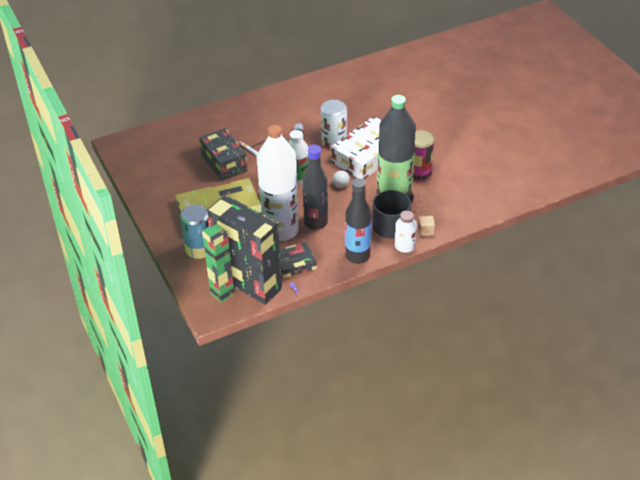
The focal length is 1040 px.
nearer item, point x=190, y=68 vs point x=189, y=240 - Point x=189, y=240
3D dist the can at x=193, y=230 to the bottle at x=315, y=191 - 0.30 m
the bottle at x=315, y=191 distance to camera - 2.46 m
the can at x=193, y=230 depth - 2.42 m
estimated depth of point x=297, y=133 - 2.59 m
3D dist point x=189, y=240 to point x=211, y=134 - 0.39 m
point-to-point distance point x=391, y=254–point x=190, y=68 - 1.96 m
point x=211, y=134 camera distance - 2.72 m
